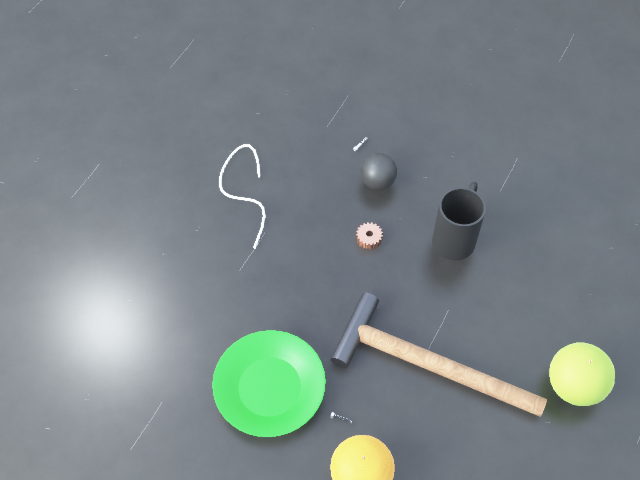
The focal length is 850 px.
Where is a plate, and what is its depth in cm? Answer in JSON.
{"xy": [268, 383], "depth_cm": 116.5}
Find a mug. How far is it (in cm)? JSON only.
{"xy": [459, 211], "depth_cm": 126.4}
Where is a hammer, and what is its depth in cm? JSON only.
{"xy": [425, 359], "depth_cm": 116.0}
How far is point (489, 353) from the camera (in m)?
1.189
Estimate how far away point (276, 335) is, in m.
1.185
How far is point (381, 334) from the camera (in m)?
1.178
